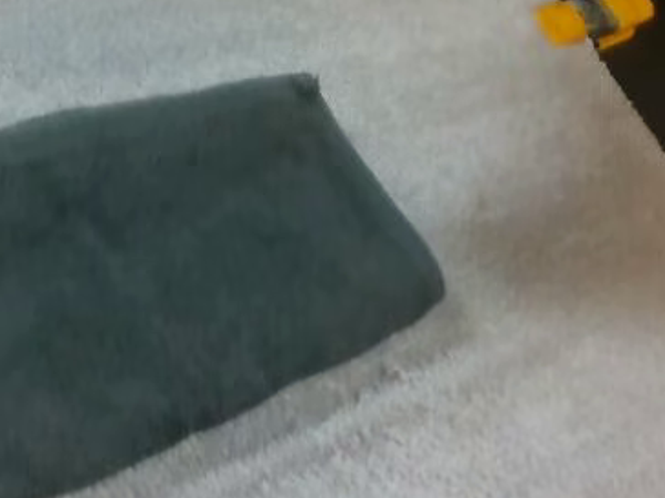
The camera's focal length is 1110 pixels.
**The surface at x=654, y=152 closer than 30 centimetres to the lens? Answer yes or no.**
No.

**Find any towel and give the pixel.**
x=46, y=311

